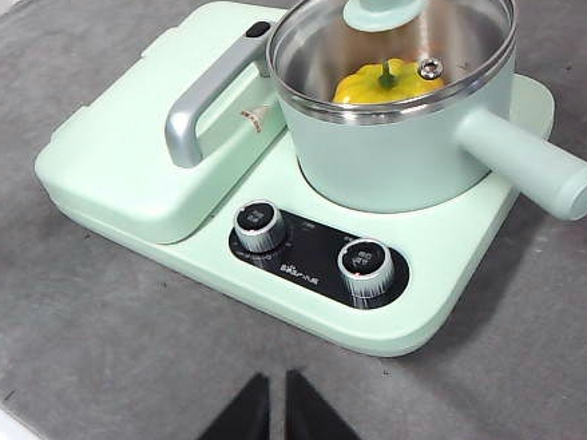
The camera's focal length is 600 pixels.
Could you tell me how far apart the lid at pixel column 395, row 39 and the pumpkin at pixel column 387, row 83 really are? Tell me briefly.
Answer: Approximately 29 millimetres.
Could you tell me how far apart the spot at pixel column 175, row 256 and the long side handle at pixel column 530, row 170 really are? Tell me briefly.
Answer: Approximately 241 millimetres.
Could you tell me how far apart the spot at pixel column 270, row 87 and the small steamer at pixel column 404, row 142 really are? Tell me briefly.
Answer: Approximately 155 millimetres.
Could you tell me how far apart the spot at pixel column 202, row 288 and the spot at pixel column 575, row 328 really are? Tell me briefly.
Answer: Approximately 267 millimetres.
Could you tell me how far apart the spot at pixel column 470, row 407 and the spot at pixel column 209, row 167 really are? Tell me briefly.
Answer: Approximately 238 millimetres.
Depth estimate for the lid at pixel column 395, row 39, please. Answer in a sentence.
Answer: Its depth is about 389 millimetres.
The pumpkin at pixel column 387, row 83 — depth? Tell me briefly.
Answer: Maybe 405 millimetres.
Is the gap between the camera and the small steamer at pixel column 404, row 142 smaller than 700 millimetres? (yes/no)
Answer: Yes.
